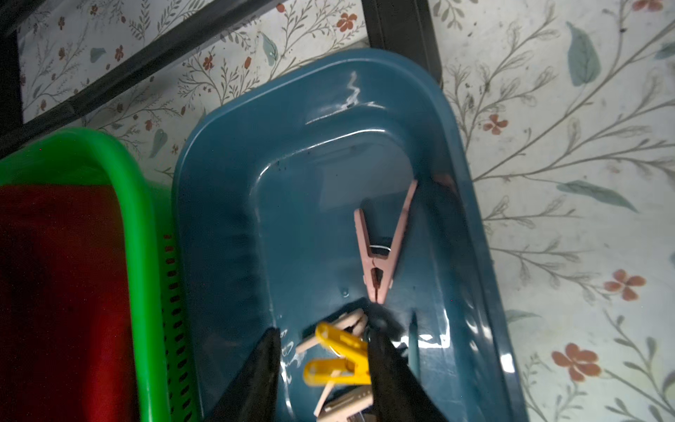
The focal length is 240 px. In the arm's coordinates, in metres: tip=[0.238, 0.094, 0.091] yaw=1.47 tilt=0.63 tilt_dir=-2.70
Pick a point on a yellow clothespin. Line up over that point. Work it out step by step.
Yellow clothespin: pixel (336, 339)
Where the gripper would land: (367, 291)
Offset right in the image ≈ -0.012 m
Offset up in the image ≈ -0.019 m
Image right, in the arm's axes = (cos(yaw), sin(yaw)) = (cos(1.47), sin(1.47)) = (0.101, 0.995)
Image up, in the arm's axes = (-sin(yaw), cos(yaw)) = (-0.995, 0.101)
Move = offset right × image right + offset up × image up = -0.012 × (0.101, 0.995) + (-0.019) × (-0.995, 0.101) = (0.018, -0.014) m
Goal = tip + move = (0.238, 0.094) + (0.018, -0.014) = (0.256, 0.080) m
Distance to move = √(0.018² + (-0.014)²) = 0.023 m
Lined up before moving (within 0.02 m)? 0.023 ≥ 0.02, so no
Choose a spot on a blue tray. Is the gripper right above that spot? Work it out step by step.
Blue tray: pixel (320, 145)
Where the gripper would land: (367, 291)
Offset right in the image ≈ -0.034 m
Offset up in the image ≈ 0.098 m
Image right, in the arm's axes = (cos(yaw), sin(yaw)) = (cos(1.47), sin(1.47)) = (0.101, 0.995)
Image up, in the arm's axes = (-sin(yaw), cos(yaw)) = (-0.995, 0.101)
Move = offset right × image right + offset up × image up = -0.034 × (0.101, 0.995) + 0.098 × (-0.995, 0.101) = (-0.101, -0.024) m
Goal = tip + move = (0.238, 0.094) + (-0.101, -0.024) = (0.137, 0.070) m
Distance to move = √((-0.101)² + (-0.024)²) = 0.104 m
Lined up (within 0.02 m)? 0.104 ≥ 0.02, so no
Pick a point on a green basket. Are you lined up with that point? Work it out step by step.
Green basket: pixel (81, 155)
Where the gripper would land: (367, 291)
Offset right in the image ≈ -0.161 m
Offset up in the image ≈ 0.082 m
Image right, in the arm's axes = (cos(yaw), sin(yaw)) = (cos(1.47), sin(1.47)) = (0.101, 0.995)
Image up, in the arm's axes = (-sin(yaw), cos(yaw)) = (-0.995, 0.101)
Move = offset right × image right + offset up × image up = -0.161 × (0.101, 0.995) + 0.082 × (-0.995, 0.101) = (-0.098, -0.152) m
Goal = tip + move = (0.238, 0.094) + (-0.098, -0.152) = (0.140, -0.058) m
Distance to move = √((-0.098)² + (-0.152)²) = 0.181 m
Lined up (within 0.02 m)? 0.181 ≥ 0.02, so no
